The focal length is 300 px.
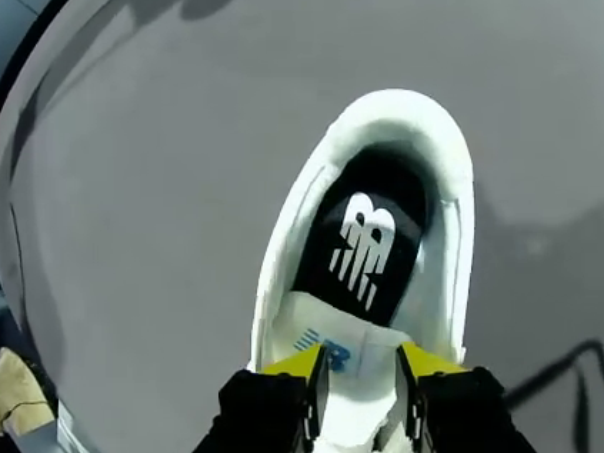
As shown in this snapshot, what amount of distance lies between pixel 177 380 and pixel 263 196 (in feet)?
0.558

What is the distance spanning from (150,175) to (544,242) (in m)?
0.318

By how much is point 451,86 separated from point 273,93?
0.135 m

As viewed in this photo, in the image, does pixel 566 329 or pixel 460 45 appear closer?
pixel 566 329

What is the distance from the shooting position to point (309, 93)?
0.696ft

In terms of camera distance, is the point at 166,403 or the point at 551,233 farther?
the point at 166,403

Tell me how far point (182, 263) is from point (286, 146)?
11.9 cm

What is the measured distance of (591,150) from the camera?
0.513 feet

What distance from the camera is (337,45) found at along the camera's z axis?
8.32 inches

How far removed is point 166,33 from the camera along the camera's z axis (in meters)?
0.258

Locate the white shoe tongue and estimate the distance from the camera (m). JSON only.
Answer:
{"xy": [350, 362], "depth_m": 0.114}

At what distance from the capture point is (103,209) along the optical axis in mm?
251

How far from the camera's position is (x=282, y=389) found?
74 millimetres

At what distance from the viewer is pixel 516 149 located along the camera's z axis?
174 millimetres

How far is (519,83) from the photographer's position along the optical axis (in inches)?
6.92

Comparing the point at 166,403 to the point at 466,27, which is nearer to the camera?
the point at 466,27

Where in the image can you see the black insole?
[363, 239]

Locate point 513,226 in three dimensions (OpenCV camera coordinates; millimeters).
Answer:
(144, -1, 172)

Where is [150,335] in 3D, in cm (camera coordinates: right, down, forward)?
(-13.5, 9.0, 22.7)
